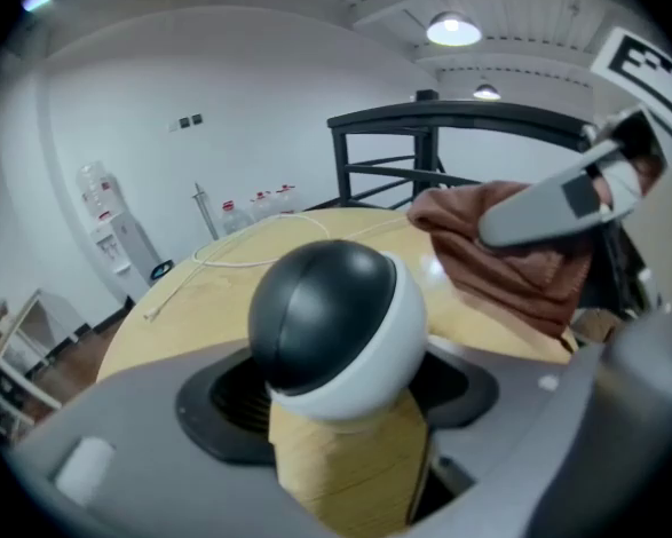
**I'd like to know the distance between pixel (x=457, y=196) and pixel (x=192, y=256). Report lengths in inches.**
16.1 in

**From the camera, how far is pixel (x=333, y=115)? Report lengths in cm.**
165.2 cm

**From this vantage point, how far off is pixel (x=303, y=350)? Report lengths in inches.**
2.6 in

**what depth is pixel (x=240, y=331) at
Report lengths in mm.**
157 mm

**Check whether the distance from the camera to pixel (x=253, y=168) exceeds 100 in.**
No

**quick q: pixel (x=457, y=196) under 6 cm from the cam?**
No

